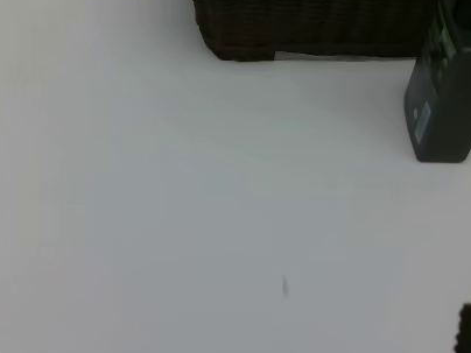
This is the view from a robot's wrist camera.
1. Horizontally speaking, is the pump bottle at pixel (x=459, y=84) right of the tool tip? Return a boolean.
True
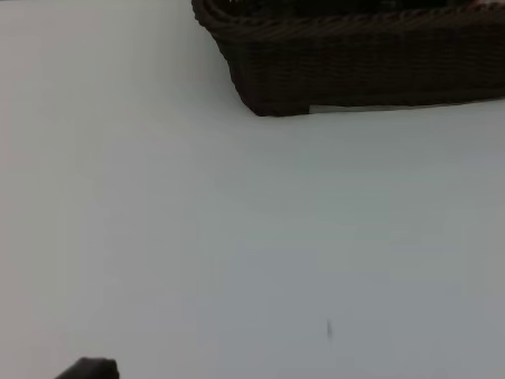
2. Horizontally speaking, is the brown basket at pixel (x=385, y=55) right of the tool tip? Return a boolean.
True
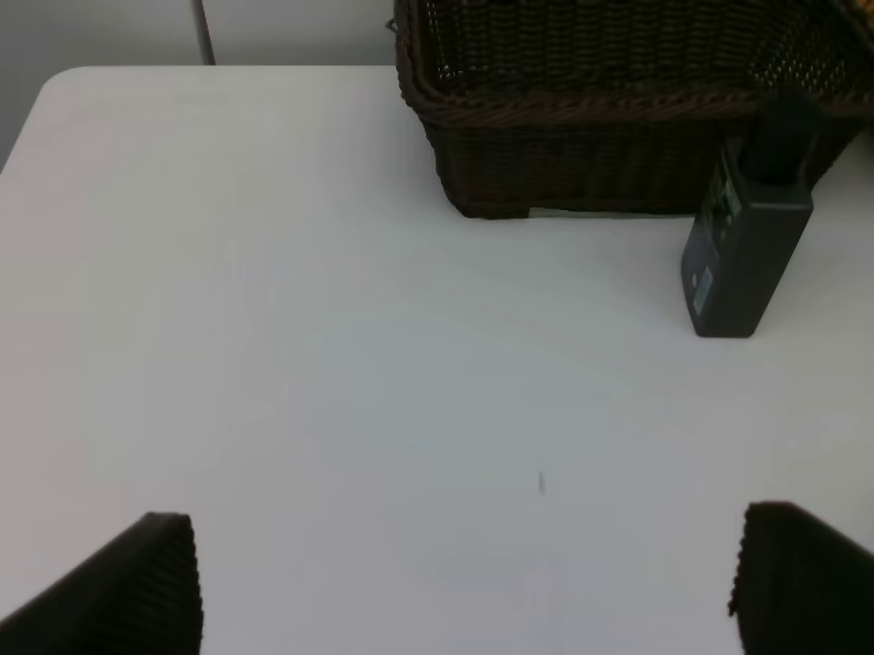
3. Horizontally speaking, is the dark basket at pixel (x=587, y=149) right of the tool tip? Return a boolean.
True
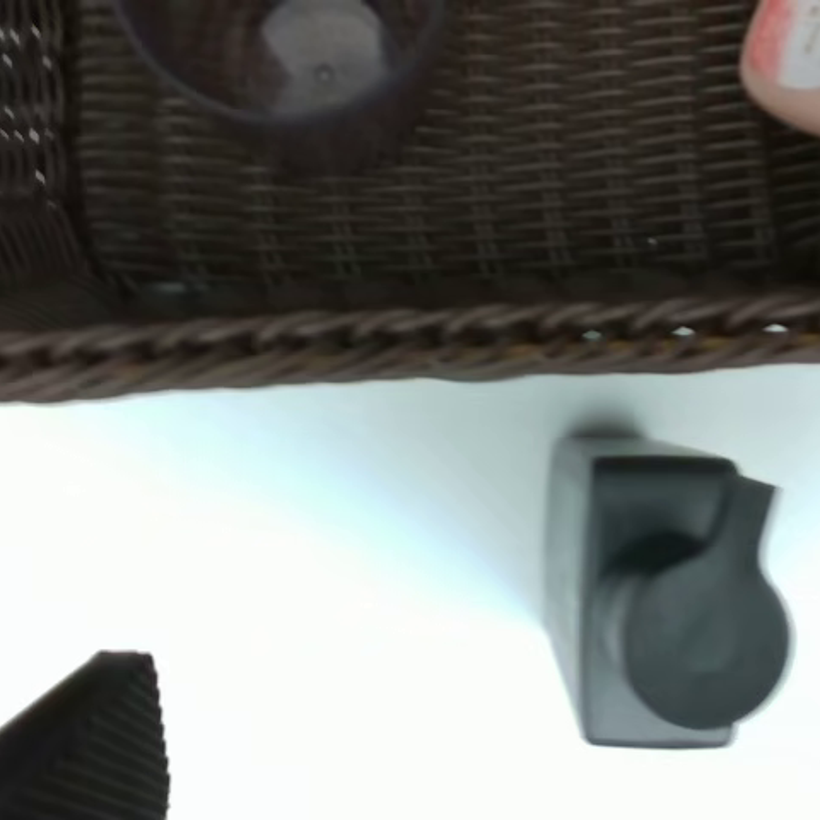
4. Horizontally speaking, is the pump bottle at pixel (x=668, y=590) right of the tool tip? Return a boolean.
True
